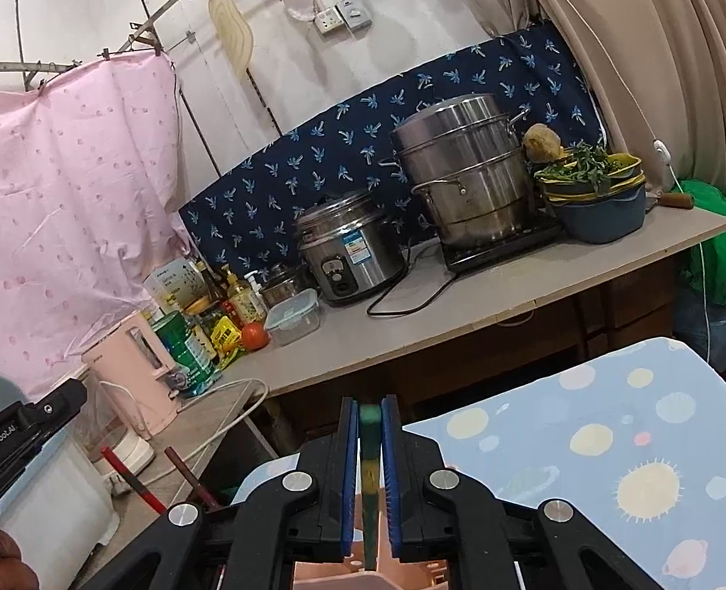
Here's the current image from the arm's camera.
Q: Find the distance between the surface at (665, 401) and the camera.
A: 28.1 centimeters
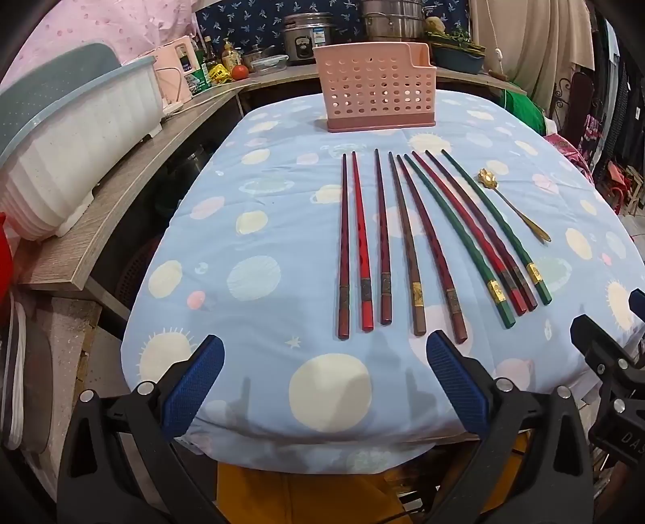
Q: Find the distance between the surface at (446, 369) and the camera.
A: 9.0 centimeters
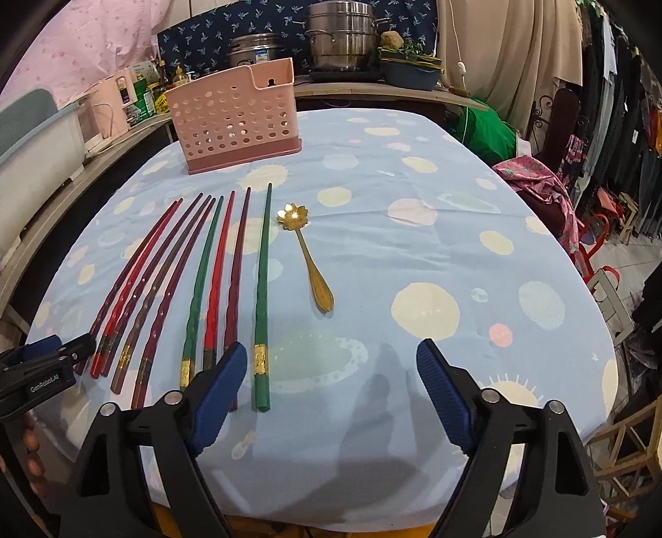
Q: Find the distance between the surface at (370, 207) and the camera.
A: 23.5 centimeters
